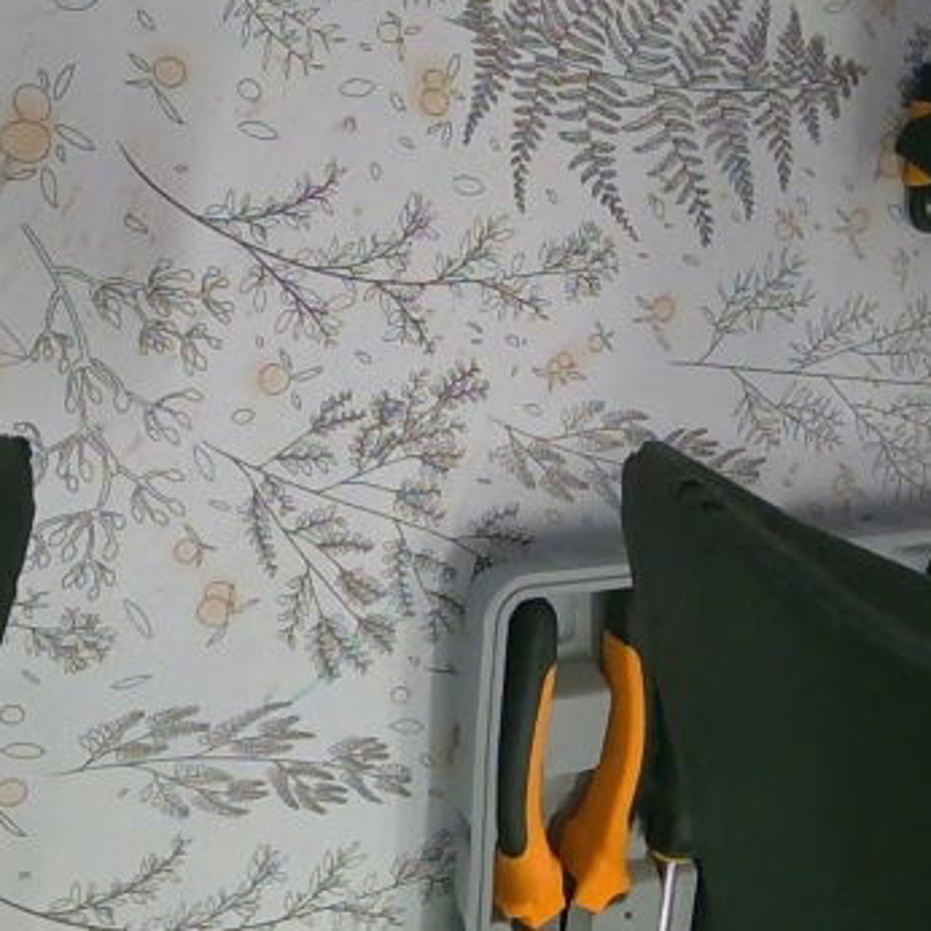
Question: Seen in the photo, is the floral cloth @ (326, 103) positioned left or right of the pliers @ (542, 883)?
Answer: Left.

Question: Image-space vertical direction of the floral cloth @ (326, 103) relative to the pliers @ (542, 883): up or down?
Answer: Up.

